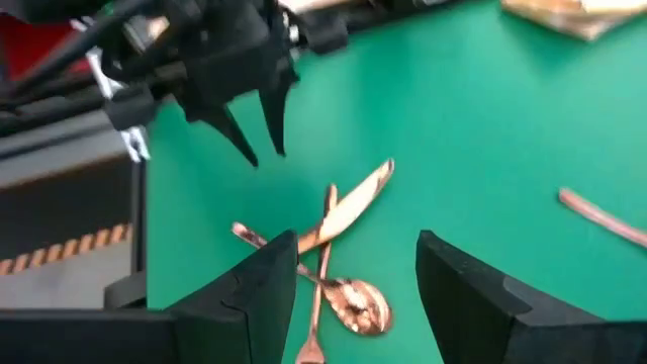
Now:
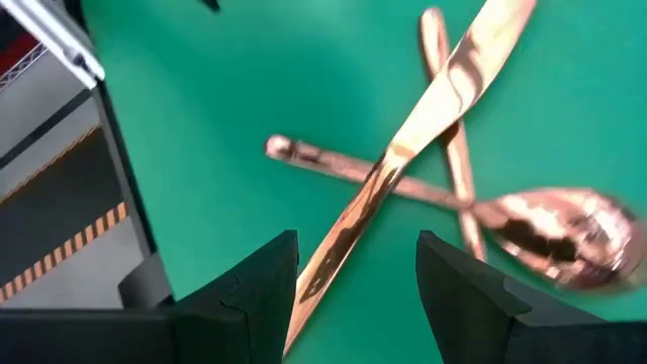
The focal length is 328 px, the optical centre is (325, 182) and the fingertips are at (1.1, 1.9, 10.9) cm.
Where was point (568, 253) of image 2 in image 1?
[363, 316]
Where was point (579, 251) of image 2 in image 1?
[370, 316]
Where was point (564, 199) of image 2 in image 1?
[366, 289]
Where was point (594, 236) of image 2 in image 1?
[376, 311]
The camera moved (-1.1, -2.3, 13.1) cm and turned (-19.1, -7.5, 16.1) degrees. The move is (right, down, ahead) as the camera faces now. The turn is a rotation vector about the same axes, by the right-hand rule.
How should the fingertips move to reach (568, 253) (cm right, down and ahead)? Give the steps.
Match in image 1: (363, 316)
Lens distortion: small
Corrected for the turn = (363, 316) rotated by (19.1, 7.5, -16.1) degrees = (423, 182)
Disparity in x = 423 − 568 = -145 px
Pixels from centre = 423 − 325 = 98 px
Depth = (focal length × move right − pixels from centre × move ahead) / disparity = (328 × (-1.1) − 98 × 13.1) / (-145) = (-360.8 − 1283.8) / (-145) = -1644.6 / (-145) = 11.3 cm
Right of the camera = (x − centre x) × depth / focal length = (568 − 325) × 11.3 / 328 = 8.4 cm
Down from the camera = (y − centre y) × depth / focal length = (253 − 182) × 11.3 / 328 = 2.4 cm
Offset = (right, down, depth) − fingertips = (8.4, 2.4, 11.3) − (1.1, 1.9, 10.9) = (7.3, 0.5, 0.4) cm
If I closed now, would that point be between the fingertips? no
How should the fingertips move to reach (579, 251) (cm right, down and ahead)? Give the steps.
Match in image 1: (370, 316)
Lens distortion: small
Corrected for the turn = (370, 316) rotated by (19.1, 7.5, -16.1) degrees = (430, 181)
Disparity in x = 430 − 579 = -149 px
Pixels from centre = 430 − 325 = 105 px
Depth = (focal length × move right − pixels from centre × move ahead) / disparity = (328 × (-1.1) − 105 × 13.1) / (-149) = (-360.8 − 1375.5) / (-149) = -1736.3 / (-149) = 11.7 cm
Right of the camera = (x − centre x) × depth / focal length = (579 − 325) × 11.7 / 328 = 9.1 cm
Down from the camera = (y − centre y) × depth / focal length = (251 − 182) × 11.7 / 328 = 2.5 cm
Offset = (right, down, depth) − fingertips = (9.1, 2.5, 11.7) − (1.1, 1.9, 10.9) = (8.0, 0.6, 0.8) cm
If I closed now, would that point be between the fingertips? no
